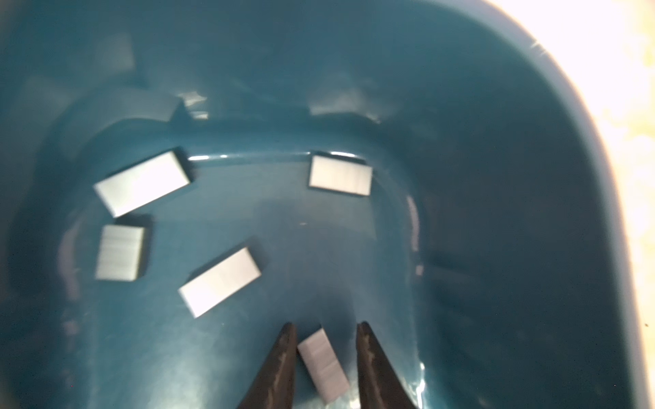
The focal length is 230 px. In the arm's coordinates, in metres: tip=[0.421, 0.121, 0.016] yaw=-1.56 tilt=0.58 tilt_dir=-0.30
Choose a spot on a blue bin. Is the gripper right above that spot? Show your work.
Blue bin: pixel (476, 259)
Where the gripper would land: (322, 333)
Offset right in the picture ≈ 0.053 m
Offset up in the picture ≈ 0.030 m
Picture right, in the arm's axes = (cos(yaw), sin(yaw)) = (cos(-1.56), sin(-1.56)) = (0.011, -1.000)
Picture up, in the arm's axes = (-sin(yaw), cos(yaw)) = (1.000, 0.011)
Move = offset right × picture right + offset up × picture up = 0.053 × (0.011, -1.000) + 0.030 × (1.000, 0.011) = (0.031, -0.053) m
Goal = tip + move = (0.421, 0.121) + (0.031, -0.053) = (0.452, 0.068) m
Length of the move = √(0.031² + (-0.053)²) = 0.061 m
Lined up (within 0.02 m)? 0.061 ≥ 0.02, so no
